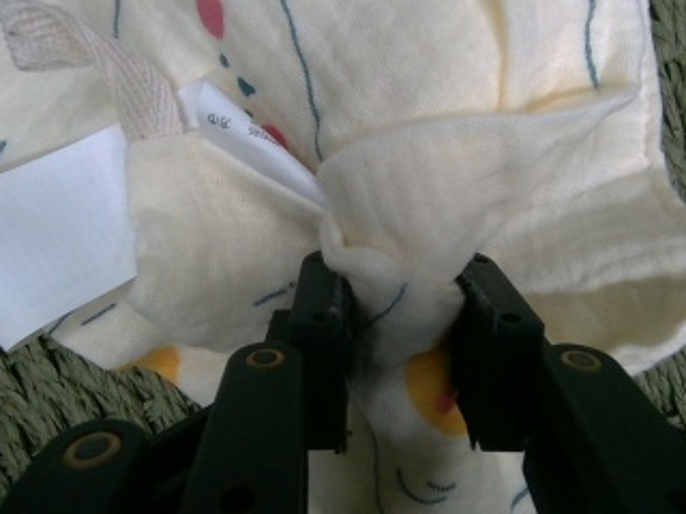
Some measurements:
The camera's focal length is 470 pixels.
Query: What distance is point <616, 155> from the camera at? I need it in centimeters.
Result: I'd say 9.4 cm.
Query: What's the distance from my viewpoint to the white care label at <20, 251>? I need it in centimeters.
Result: About 9.9 cm.
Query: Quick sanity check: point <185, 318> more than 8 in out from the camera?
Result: No.
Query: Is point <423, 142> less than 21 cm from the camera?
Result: Yes.
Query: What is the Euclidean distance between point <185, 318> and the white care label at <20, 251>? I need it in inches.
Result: 1.5 in
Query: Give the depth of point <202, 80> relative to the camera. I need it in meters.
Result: About 0.095 m from the camera.
